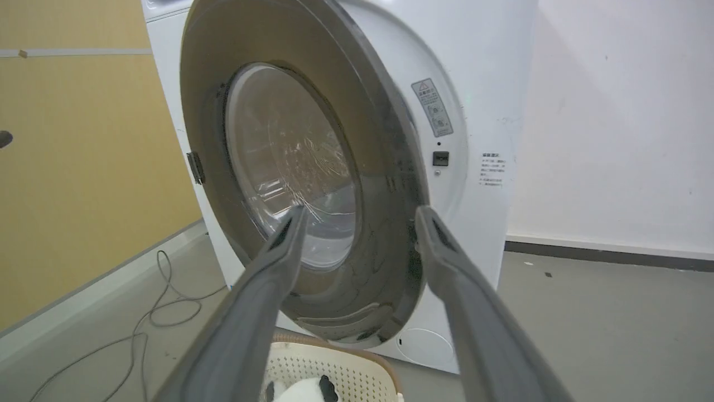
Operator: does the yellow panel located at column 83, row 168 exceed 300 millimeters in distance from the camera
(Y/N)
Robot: Y
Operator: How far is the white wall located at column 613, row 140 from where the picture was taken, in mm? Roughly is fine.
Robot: Roughly 705 millimeters.
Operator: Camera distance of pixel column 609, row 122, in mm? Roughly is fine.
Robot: About 692 millimeters from the camera.
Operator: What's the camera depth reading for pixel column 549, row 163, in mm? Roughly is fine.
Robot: It's roughly 779 millimeters from the lens.
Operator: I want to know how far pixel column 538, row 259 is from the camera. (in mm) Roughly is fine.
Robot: Close to 891 millimeters.
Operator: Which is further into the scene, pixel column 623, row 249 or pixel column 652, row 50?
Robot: Pixel column 623, row 249, I'd say.
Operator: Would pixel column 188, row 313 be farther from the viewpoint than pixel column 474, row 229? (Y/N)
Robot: Y
